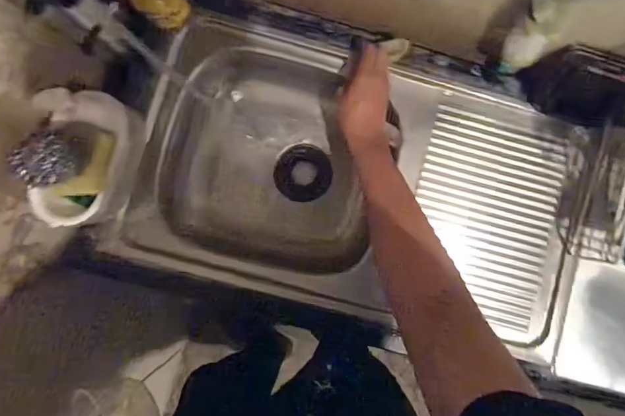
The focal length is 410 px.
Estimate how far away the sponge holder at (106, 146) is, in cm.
59.3
